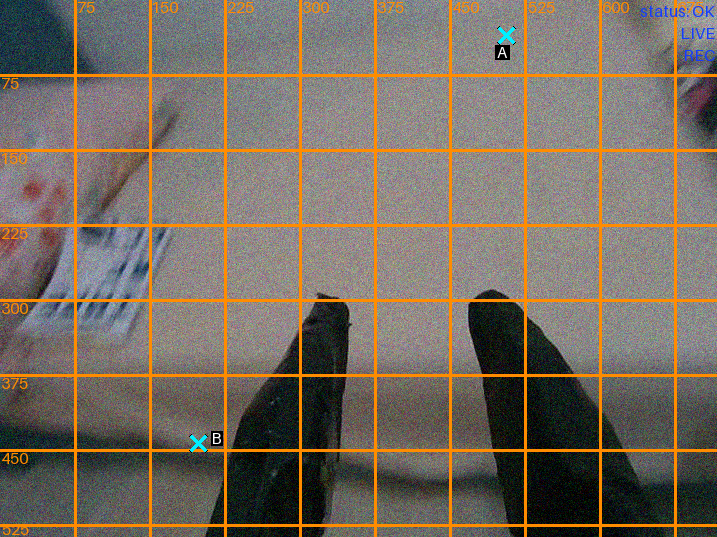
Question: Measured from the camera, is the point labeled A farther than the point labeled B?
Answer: yes

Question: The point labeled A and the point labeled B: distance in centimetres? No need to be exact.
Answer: 90 centimeters

